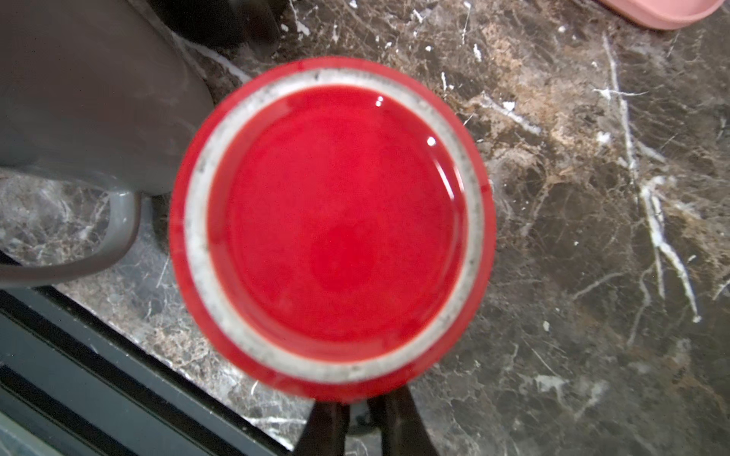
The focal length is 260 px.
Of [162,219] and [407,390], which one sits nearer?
[407,390]

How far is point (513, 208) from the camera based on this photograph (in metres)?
0.152

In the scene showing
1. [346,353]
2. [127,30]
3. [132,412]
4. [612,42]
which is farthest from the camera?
[612,42]

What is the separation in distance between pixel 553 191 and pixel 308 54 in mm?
165

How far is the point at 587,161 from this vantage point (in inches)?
6.13

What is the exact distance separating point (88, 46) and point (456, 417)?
22.0 cm

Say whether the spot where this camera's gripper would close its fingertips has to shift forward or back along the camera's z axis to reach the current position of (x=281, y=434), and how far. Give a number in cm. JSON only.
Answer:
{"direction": "forward", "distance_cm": 4.6}

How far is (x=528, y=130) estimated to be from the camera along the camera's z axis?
0.155 m

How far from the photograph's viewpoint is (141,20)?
10.9cm

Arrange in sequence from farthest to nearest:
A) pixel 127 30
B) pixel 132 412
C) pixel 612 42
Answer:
pixel 612 42 > pixel 132 412 > pixel 127 30

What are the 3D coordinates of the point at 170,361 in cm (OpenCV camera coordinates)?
(-10.7, 7.0, 14.1)

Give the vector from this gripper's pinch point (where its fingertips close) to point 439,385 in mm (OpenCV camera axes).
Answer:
(44, 35, 51)

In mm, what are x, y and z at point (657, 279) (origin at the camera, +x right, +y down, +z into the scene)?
(177, 30, 154)

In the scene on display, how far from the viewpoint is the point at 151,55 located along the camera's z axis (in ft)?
0.357

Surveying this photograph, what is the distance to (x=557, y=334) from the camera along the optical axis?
15.0 centimetres

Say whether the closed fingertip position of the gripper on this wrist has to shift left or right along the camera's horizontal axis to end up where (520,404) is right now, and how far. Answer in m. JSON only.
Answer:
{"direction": "right", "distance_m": 0.091}

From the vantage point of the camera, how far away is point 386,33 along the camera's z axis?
0.505 ft

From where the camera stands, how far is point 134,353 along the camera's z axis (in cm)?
13.9

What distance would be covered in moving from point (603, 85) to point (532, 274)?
0.119 metres

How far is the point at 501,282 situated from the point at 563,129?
96mm

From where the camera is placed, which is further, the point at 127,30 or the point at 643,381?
the point at 643,381

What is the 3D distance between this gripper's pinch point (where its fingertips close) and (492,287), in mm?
95

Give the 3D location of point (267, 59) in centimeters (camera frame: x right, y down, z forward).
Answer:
(-5.8, -9.2, 15.0)

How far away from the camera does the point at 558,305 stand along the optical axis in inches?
5.93

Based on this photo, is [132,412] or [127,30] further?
[132,412]

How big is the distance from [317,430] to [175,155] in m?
0.136

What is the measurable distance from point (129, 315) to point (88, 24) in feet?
0.424
